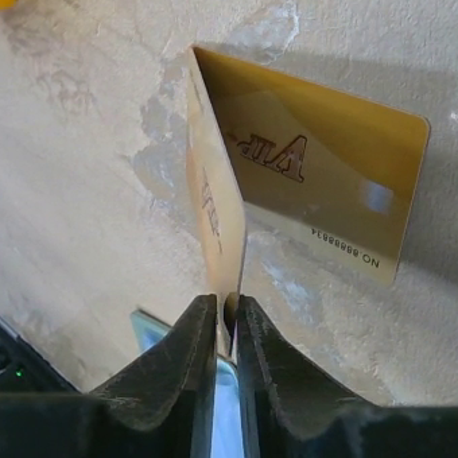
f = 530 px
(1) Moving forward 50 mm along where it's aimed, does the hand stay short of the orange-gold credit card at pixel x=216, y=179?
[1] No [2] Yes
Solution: [1] No
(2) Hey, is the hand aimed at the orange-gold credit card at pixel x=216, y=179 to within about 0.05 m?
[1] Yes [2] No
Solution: [1] Yes
